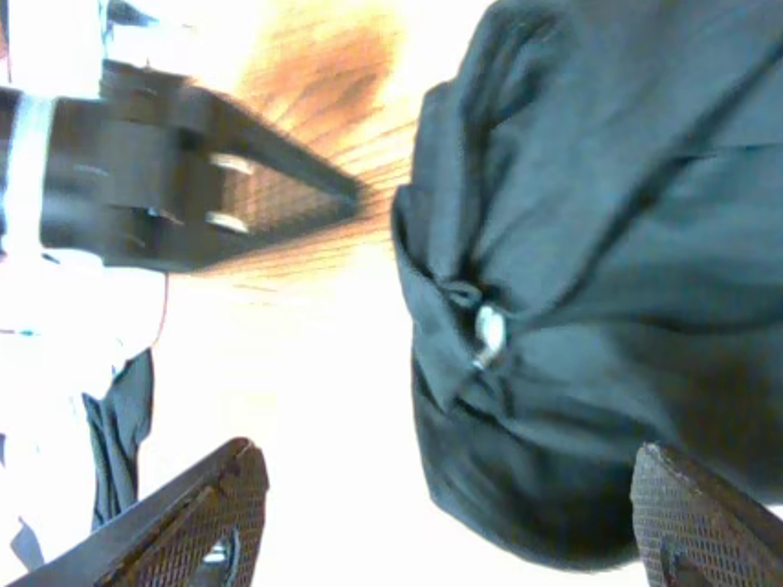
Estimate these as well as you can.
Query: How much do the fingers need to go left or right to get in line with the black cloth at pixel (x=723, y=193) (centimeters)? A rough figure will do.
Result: Approximately 11 cm right.
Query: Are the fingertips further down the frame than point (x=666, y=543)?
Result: No.
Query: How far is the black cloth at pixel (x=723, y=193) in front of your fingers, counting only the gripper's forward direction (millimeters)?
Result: Around 156 mm forward.
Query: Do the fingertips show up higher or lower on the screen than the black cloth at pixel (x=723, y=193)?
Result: The fingertips are lower in the picture.
